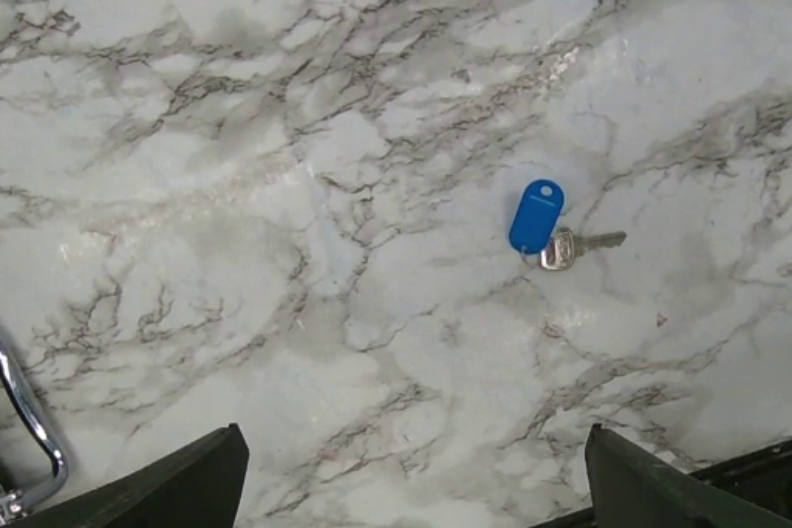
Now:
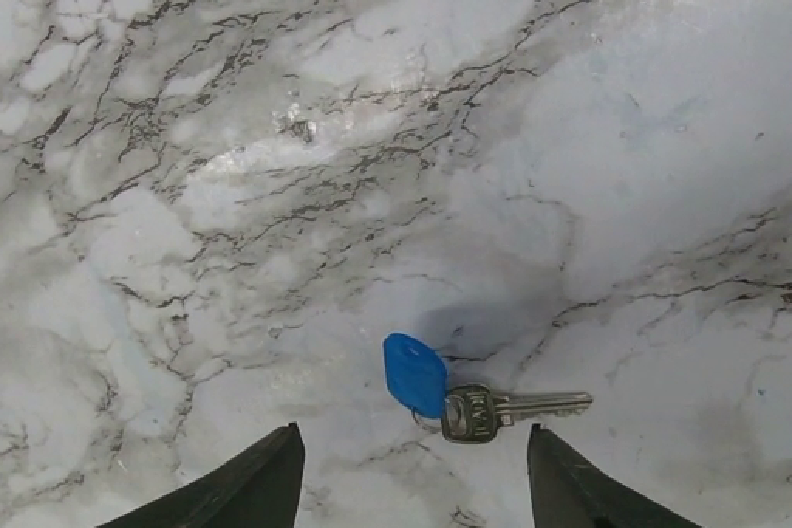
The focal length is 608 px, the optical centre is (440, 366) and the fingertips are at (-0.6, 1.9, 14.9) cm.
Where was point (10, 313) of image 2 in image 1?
[232, 206]
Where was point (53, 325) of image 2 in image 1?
[266, 213]
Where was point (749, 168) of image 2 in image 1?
[696, 96]
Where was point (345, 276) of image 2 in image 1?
[483, 164]
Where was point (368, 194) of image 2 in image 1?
[500, 113]
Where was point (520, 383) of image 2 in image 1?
[585, 228]
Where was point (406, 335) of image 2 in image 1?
[542, 185]
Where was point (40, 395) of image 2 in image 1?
[242, 271]
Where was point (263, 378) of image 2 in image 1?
[422, 240]
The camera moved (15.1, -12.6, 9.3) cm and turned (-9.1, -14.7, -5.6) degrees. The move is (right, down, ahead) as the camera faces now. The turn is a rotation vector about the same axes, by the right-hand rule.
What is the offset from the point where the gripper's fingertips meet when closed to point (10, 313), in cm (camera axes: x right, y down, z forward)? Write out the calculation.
Match in image 1: (232, 206)
Lens distortion: small
Corrected for the turn = (232, 206) rotated by (9.1, 14.7, 5.6) degrees = (410, 96)
Disparity in x = 410 - 10 = 400 px
Pixels from centre = 410 - 440 = -30 px
Depth = (focal length * move right - pixels from centre * move ahead) / disparity = (608 * 15.1 - (-30) * 9.3) / 400 = (9180.8 - (-279)) / 400 = 9459.8 / 400 = 23.6 cm
Right of the camera ~ -16.9 cm
Down from the camera ~ -2.1 cm
Offset = (right, down, depth) - fingertips = (-16.9, -2.1, 23.6) - (-0.6, 1.9, 14.9) = (-16.3, -4.0, 8.7) cm
Would closing now pinch that exact spot? no
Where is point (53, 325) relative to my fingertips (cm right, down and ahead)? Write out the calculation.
Match in image 1: (266, 213)
Lens distortion: small
Corrected for the turn = (266, 213) rotated by (9.1, 14.7, 5.6) degrees = (442, 103)
Disparity in x = 442 - 53 = 389 px
Pixels from centre = 442 - 440 = 2 px
Depth = (focal length * move right - pixels from centre * move ahead) / disparity = (608 * 15.1 - 2 * 9.3) / 389 = (9180.8 - 18.6) / 389 = 9162.2 / 389 = 23.6 cm
Right of the camera ~ -15.3 cm
Down from the camera ~ -1.6 cm
Offset = (right, down, depth) - fingertips = (-15.3, -1.6, 23.6) - (-0.6, 1.9, 14.9) = (-14.7, -3.5, 8.7) cm
Would closing now pinch that exact spot? no
